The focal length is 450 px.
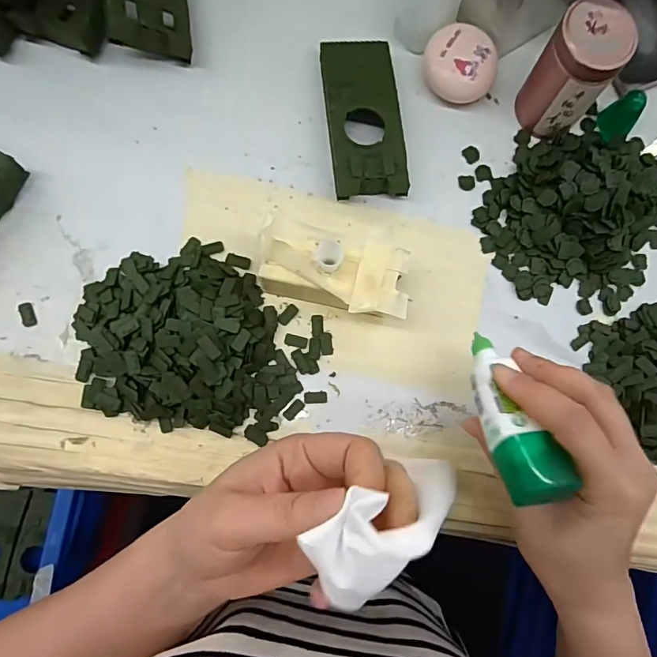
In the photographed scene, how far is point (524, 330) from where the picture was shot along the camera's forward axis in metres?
0.29

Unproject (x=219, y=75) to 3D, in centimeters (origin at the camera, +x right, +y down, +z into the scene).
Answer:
(-6.8, -16.1, 32.5)

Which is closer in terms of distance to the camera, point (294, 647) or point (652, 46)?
point (294, 647)

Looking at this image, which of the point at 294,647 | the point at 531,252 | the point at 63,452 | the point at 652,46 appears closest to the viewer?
the point at 294,647

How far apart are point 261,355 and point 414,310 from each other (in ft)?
0.34

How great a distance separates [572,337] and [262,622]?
26.2cm

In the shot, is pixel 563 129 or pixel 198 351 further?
pixel 563 129

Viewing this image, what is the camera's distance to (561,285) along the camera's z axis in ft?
0.97

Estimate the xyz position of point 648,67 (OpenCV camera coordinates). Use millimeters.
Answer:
(231, -184, 325)

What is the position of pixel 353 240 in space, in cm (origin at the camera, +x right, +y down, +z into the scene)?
(1.6, -4.9, 26.7)

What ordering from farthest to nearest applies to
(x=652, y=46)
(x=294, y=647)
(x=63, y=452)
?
(x=652, y=46) → (x=63, y=452) → (x=294, y=647)

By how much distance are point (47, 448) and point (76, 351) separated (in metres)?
0.06

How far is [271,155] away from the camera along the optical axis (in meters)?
0.32

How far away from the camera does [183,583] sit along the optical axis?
21.6 cm

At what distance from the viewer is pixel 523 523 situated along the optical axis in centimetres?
21.4

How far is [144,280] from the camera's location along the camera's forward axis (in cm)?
28.7

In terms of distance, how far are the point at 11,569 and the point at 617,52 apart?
64.5 centimetres

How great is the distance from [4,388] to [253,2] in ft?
0.96

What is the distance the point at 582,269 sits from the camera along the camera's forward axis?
292 millimetres

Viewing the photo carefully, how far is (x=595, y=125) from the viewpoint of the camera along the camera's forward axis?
322mm

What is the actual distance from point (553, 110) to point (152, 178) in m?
0.26

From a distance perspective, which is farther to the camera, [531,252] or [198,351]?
[531,252]

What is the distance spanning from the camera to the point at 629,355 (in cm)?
27.5
